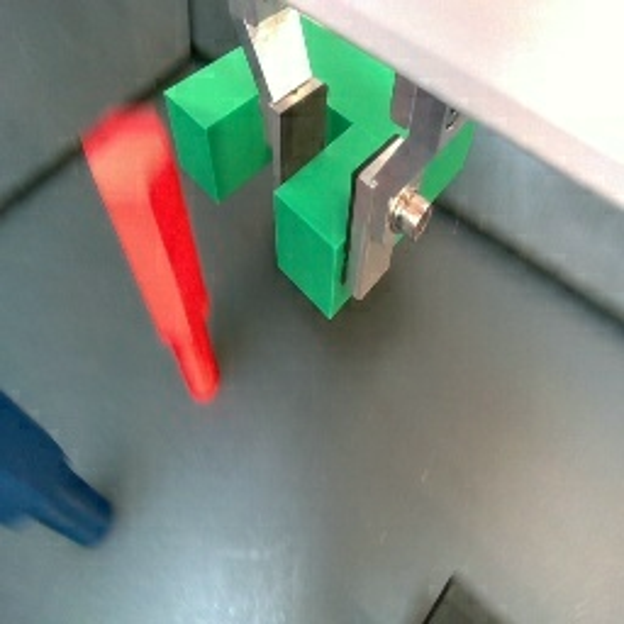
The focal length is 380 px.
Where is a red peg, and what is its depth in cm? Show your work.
Pixel: (130, 159)
Edges: (132, 267), (193, 243)
Span in the image = √((193 - 132)² + (267 - 243)²) = 66 px
Physical span ≈ 1.9 cm
Distance = focal length × physical span / span in the image = 380 × 1.9 / 66 = 10.9 cm
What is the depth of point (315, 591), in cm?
14.7
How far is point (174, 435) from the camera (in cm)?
17.2
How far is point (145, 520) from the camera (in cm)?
15.6
